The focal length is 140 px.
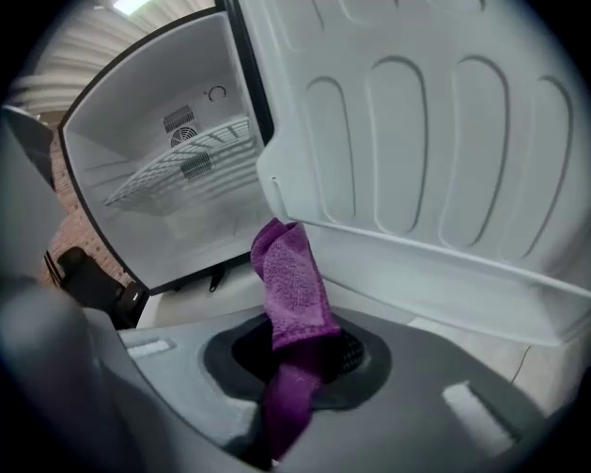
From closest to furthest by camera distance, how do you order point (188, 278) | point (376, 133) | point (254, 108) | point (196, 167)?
point (376, 133) < point (254, 108) < point (188, 278) < point (196, 167)

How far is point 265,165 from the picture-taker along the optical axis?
0.370 ft

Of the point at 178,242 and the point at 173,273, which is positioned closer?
the point at 173,273

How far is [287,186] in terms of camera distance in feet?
0.420

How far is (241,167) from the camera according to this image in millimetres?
356

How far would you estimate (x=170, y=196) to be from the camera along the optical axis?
33.4 centimetres

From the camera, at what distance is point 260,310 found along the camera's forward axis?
8.7 cm

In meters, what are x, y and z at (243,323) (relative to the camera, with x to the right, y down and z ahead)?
(-0.029, 0.049, 0.071)

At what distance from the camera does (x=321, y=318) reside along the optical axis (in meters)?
0.075

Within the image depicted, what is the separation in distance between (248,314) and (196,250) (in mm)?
313

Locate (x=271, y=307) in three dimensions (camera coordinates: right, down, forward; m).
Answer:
(-0.015, 0.044, 0.083)

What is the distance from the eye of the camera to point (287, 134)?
111 mm

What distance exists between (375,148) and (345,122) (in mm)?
31

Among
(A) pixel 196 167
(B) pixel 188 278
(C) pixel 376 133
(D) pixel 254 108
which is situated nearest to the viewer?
(C) pixel 376 133

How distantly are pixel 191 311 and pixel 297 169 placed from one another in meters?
0.302

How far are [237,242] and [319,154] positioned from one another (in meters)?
0.243

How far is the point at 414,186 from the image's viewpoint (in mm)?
85

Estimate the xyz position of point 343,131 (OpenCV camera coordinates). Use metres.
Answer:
(0.038, -0.085, 0.096)

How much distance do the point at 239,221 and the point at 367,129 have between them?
1.185 feet

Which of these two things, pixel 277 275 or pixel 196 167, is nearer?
pixel 277 275

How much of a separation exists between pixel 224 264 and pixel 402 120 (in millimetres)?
323

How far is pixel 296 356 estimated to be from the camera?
0.072 m

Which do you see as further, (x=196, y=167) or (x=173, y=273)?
(x=196, y=167)
